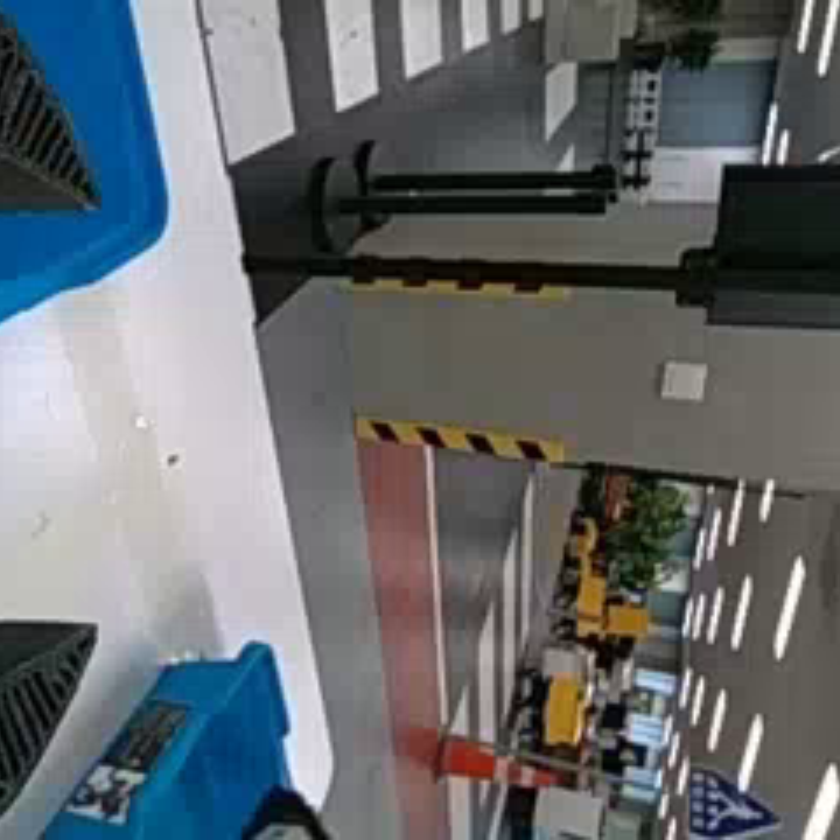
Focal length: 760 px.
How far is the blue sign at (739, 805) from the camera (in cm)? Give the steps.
True span ≈ 40.6 cm
Edges: (691, 805), (768, 805)
Apparent span = 768 - 691 = 77 px
Distance from the camera = focal length * true span / apparent span = 760 * 40.6 / 77 = 400.7 cm
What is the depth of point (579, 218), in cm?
275.2
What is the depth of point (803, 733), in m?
5.874
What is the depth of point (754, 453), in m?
2.412
